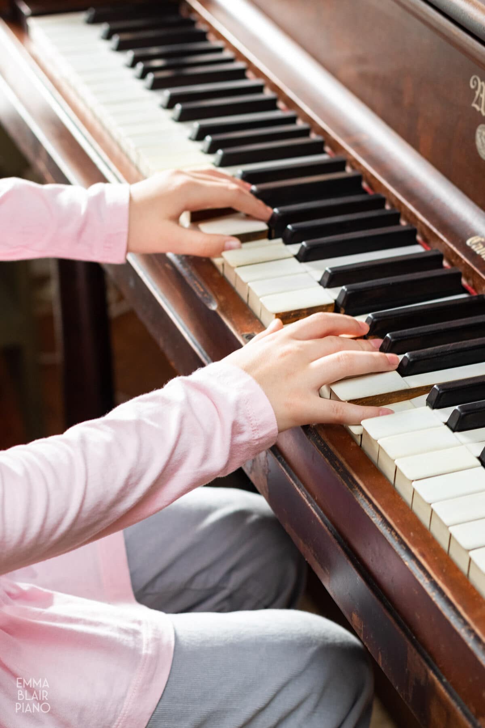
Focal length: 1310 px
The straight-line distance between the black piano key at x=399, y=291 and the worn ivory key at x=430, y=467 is 0.17 m.
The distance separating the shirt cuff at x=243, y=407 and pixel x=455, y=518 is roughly 0.15 m.
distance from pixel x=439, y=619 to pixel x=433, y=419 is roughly 0.13 m
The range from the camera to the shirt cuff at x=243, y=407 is 0.77 m.
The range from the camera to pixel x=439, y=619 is 0.68 m.
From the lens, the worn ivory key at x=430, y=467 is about 0.73 m away.
